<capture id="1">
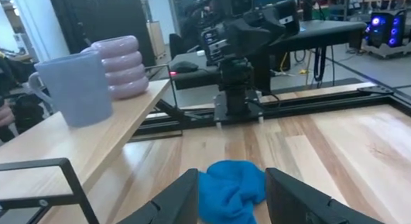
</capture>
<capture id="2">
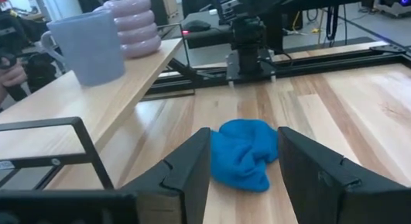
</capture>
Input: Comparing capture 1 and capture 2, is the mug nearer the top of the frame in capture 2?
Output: Yes
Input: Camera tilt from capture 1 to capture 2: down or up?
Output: Down
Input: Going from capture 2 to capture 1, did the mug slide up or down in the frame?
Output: Down
